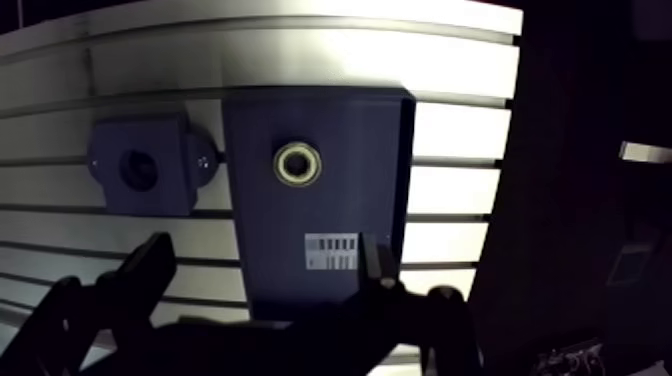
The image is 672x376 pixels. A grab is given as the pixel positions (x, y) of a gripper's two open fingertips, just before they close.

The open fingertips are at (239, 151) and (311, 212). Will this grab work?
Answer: No

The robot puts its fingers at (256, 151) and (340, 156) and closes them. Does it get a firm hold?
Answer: Yes

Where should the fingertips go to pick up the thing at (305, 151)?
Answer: [[261, 153], [334, 168]]

